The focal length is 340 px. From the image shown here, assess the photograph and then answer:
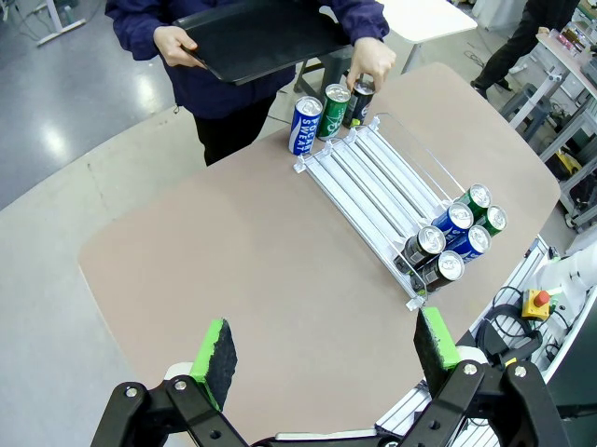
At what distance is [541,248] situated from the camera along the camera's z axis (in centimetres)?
90.5

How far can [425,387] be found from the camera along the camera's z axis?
676mm

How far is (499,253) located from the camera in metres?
0.70

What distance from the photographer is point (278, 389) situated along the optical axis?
52.6cm

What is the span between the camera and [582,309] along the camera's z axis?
2.623 ft

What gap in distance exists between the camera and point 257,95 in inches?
36.12

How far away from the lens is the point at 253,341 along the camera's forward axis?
55.4 cm

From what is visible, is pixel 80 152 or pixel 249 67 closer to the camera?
pixel 249 67

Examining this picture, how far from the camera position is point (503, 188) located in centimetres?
78.1

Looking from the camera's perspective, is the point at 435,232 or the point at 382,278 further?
the point at 382,278

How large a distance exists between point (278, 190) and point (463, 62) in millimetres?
2742

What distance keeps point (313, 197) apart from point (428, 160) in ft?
1.03

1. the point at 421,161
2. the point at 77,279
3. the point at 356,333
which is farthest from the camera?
the point at 77,279

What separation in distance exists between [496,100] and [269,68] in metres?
2.60

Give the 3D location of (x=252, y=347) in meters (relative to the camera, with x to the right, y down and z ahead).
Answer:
(-0.079, 0.205, 0.550)

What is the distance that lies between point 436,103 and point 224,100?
1.945 ft

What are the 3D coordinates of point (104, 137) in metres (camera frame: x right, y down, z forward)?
(-1.102, -0.515, 1.665)
